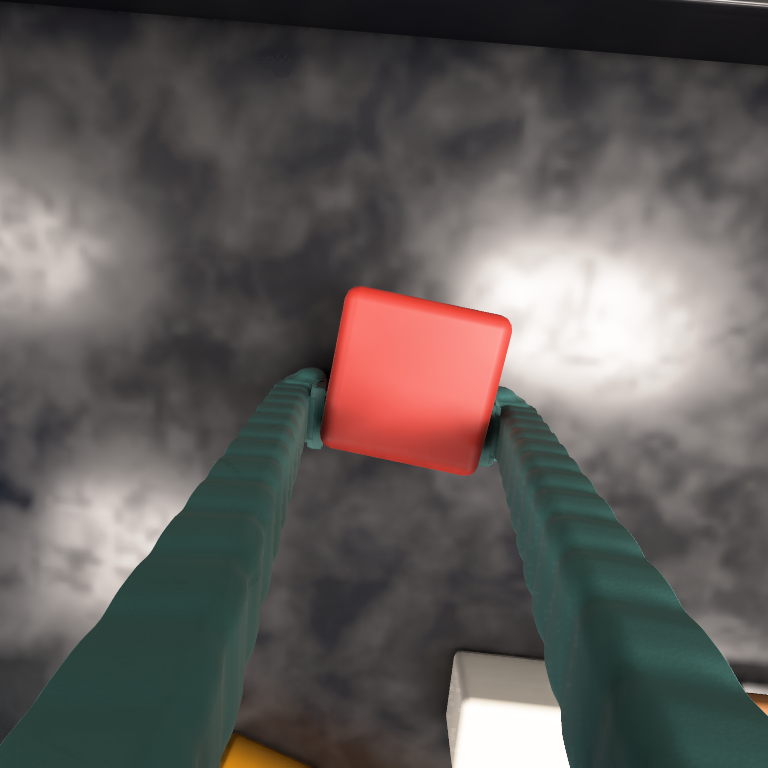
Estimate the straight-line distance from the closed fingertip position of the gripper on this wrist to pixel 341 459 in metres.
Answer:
0.06

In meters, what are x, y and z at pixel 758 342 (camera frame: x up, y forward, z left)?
(0.027, 0.297, -0.244)

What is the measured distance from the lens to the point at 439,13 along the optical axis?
25.0cm

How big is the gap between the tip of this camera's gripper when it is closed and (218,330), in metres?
0.14

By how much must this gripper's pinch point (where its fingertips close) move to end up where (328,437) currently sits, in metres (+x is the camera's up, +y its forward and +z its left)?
(-0.009, -0.057, 0.042)

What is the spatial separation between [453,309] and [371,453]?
0.09 meters

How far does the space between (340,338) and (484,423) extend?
0.09 meters

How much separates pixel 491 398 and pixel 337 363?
83mm

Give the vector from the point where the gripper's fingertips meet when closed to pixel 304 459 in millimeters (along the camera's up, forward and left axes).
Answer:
(-33, 19, 68)

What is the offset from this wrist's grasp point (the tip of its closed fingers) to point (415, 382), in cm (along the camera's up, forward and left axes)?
(2.1, -6.4, -0.4)

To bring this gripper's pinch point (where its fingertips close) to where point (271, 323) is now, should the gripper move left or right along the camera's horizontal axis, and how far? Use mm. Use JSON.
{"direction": "left", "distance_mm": 88}

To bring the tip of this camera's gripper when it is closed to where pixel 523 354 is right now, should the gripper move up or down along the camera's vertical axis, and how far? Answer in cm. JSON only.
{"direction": "up", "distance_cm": 4.0}

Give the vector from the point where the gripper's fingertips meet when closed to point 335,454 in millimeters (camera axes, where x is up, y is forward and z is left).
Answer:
(-29, 17, 46)

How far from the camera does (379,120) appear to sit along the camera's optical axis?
0.929 feet

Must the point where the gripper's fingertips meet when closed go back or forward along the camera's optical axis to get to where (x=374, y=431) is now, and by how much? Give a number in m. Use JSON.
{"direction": "back", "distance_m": 0.059}

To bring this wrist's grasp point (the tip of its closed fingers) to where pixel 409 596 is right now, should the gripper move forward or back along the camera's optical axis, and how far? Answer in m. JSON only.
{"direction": "forward", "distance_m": 0.033}

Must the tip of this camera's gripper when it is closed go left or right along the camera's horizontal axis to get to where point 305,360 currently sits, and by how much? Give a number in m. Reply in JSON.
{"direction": "left", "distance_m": 0.066}

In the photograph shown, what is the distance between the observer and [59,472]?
32.9 centimetres

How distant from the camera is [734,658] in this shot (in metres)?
0.33

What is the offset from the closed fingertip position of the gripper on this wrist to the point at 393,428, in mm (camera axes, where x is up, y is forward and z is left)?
(-4, -59, 7)
